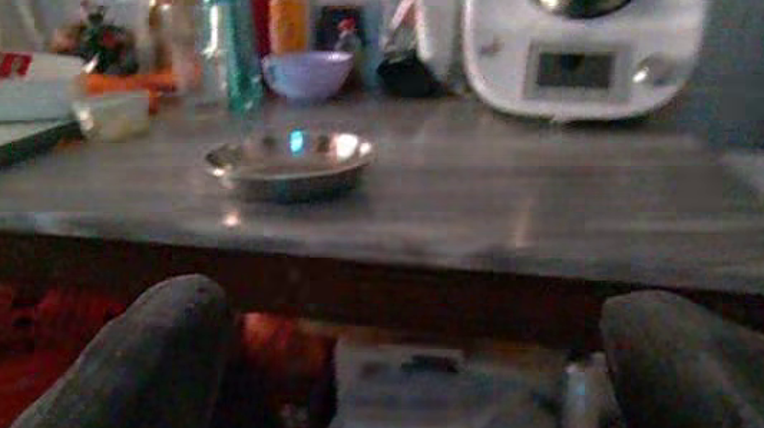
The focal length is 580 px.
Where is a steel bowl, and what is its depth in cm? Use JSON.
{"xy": [306, 158], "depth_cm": 55.4}
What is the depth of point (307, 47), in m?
0.987
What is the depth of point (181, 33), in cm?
71.6
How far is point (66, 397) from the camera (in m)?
0.064
